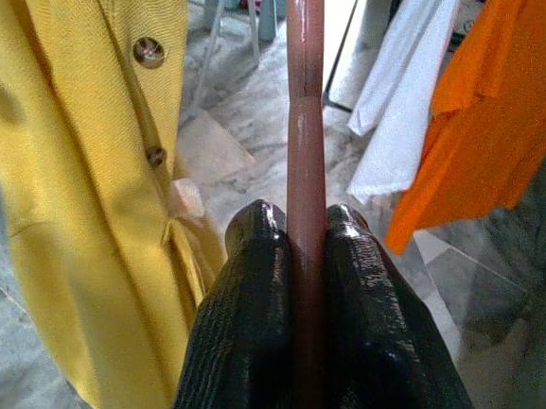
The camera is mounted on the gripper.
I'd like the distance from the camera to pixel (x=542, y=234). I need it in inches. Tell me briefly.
Pixel (x=542, y=234) appears at a camera distance of 36.3 inches.
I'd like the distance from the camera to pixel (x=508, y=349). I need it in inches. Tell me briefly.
Pixel (x=508, y=349) appears at a camera distance of 33.0 inches.
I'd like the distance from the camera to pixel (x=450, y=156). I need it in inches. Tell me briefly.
Pixel (x=450, y=156) appears at a camera distance of 27.6 inches.
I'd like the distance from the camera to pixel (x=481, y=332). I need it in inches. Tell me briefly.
Pixel (x=481, y=332) appears at a camera distance of 33.8 inches.
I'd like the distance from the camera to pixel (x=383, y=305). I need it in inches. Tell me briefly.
Pixel (x=383, y=305) appears at a camera distance of 2.4 inches.
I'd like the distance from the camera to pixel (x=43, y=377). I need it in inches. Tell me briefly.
Pixel (x=43, y=377) appears at a camera distance of 29.5 inches.
